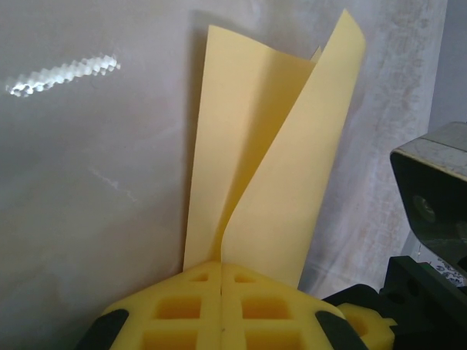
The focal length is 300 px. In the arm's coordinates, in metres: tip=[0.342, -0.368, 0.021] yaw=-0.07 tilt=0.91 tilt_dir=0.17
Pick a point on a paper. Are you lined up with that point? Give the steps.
Paper: at (274, 173)
Going straight down, the gripper lands at: (212, 273)
Gap right in the image ≈ 0.021 m
Gap up in the image ≈ 0.031 m
Image right, in the arm's axes = (cos(yaw), sin(yaw)) = (cos(-0.07), sin(-0.07)) = (0.998, -0.070)
Image up, in the arm's axes = (-sin(yaw), cos(yaw)) = (0.070, 0.998)
Move = gap right × image right + gap up × image up = 0.021 × (0.998, -0.070) + 0.031 × (0.070, 0.998) = (0.023, 0.029) m
Goal = tip + move = (0.342, -0.368) + (0.023, 0.029) = (0.365, -0.339) m
Distance to move = √(0.023² + 0.029²) = 0.037 m
Lined up (within 0.02 m)? 0.037 ≥ 0.02, so no
